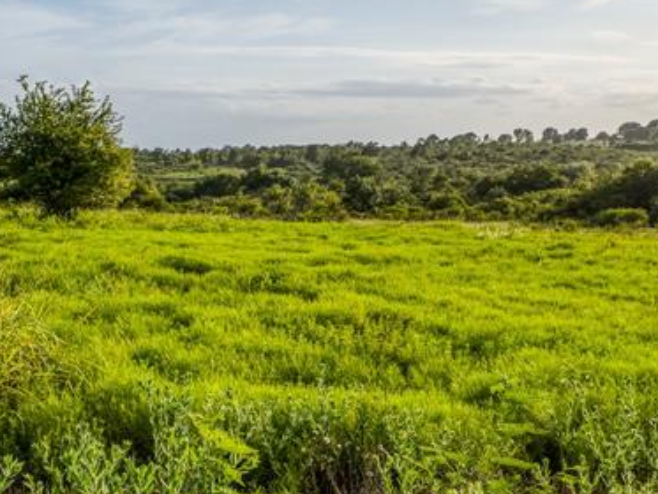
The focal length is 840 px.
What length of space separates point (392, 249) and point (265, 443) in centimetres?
1602

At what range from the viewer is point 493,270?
63.4 feet

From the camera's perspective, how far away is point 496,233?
29867 mm

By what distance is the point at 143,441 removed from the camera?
647 centimetres

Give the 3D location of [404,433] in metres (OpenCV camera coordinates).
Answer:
(0.46, 1.22, 5.65)

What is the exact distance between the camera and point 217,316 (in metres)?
11.7

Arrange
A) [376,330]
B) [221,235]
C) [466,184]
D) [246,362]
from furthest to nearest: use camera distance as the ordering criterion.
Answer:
[466,184], [221,235], [376,330], [246,362]

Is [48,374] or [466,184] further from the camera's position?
[466,184]

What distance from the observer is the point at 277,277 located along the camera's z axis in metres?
15.8

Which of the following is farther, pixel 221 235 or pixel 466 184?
pixel 466 184

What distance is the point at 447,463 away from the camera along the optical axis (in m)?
6.43

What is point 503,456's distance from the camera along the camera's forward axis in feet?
19.8

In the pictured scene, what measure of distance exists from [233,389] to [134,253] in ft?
36.4

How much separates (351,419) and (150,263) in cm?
1022

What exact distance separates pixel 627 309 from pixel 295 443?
1000 centimetres

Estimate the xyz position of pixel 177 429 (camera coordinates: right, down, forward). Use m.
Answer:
(-0.96, 1.17, 5.23)

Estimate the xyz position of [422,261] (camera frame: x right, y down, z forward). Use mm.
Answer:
(1909, 413, 19912)

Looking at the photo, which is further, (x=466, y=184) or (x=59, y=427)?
(x=466, y=184)

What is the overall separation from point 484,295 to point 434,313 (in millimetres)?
2772

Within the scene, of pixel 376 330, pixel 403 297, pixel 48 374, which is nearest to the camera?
pixel 48 374

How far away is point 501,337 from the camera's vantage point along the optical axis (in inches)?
456

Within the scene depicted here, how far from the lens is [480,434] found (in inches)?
264

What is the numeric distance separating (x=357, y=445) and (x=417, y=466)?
4.27ft
